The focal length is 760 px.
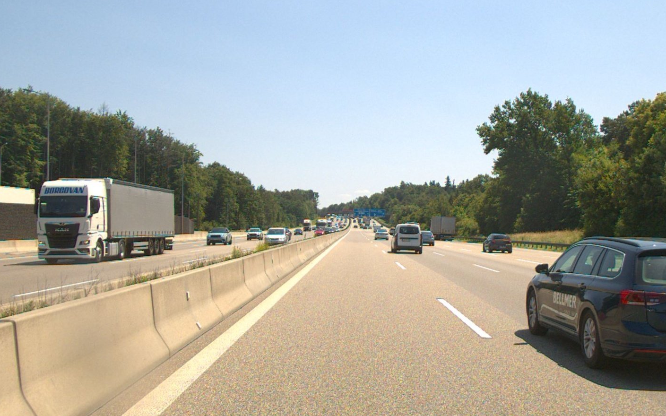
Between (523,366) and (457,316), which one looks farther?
(457,316)

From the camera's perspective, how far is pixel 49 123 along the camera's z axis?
221 ft

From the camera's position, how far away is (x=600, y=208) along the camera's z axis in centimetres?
7535

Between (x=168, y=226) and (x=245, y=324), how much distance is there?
3970cm

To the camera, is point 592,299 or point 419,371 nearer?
point 419,371

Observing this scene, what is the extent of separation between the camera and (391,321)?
12.4 meters

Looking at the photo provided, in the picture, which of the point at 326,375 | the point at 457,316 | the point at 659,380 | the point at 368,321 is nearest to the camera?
the point at 659,380

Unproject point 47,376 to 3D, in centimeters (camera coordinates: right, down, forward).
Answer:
(-209, 118, 570)

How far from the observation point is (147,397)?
22.1 ft

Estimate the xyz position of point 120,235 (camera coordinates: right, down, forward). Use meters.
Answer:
(-10.97, 1.35, 40.14)

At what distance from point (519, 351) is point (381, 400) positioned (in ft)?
11.3

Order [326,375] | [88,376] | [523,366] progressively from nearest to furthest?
[88,376]
[326,375]
[523,366]

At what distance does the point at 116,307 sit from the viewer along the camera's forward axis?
24.4ft

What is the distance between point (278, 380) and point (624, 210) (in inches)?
2619

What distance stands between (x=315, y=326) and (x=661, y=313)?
5723 mm

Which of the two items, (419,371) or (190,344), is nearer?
(419,371)

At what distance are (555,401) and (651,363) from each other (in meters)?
1.04

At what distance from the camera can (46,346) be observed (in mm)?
5741

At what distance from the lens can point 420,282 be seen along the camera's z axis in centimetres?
2117

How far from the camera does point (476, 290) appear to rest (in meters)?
18.8

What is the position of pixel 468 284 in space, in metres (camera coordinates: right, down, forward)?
(3.68, 1.99, 20.49)

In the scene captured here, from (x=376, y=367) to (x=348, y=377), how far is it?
75 centimetres

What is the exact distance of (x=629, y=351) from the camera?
742cm
